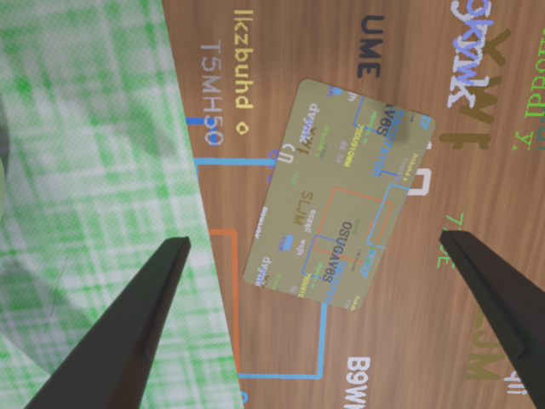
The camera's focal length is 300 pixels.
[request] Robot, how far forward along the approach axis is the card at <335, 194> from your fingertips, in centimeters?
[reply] 3.0
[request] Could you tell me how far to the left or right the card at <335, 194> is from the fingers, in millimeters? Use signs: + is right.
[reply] +12
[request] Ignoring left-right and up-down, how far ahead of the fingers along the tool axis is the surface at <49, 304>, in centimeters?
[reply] 1.0
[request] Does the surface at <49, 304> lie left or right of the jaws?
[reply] left
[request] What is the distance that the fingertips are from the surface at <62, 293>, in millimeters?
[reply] 116
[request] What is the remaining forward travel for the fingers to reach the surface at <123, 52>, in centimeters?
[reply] 4.8
